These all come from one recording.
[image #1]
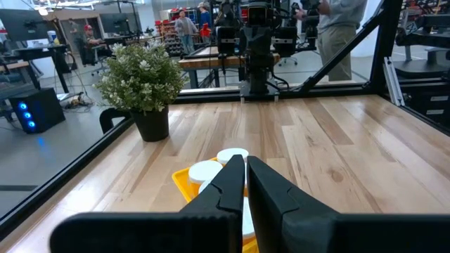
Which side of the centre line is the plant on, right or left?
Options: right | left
left
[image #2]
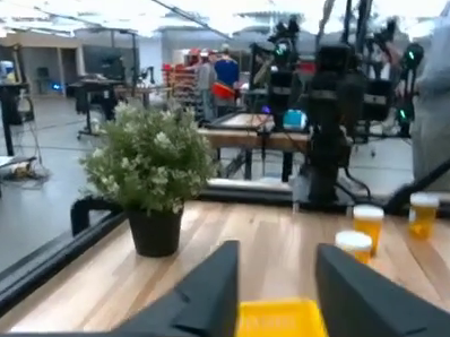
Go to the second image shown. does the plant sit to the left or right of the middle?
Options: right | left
left
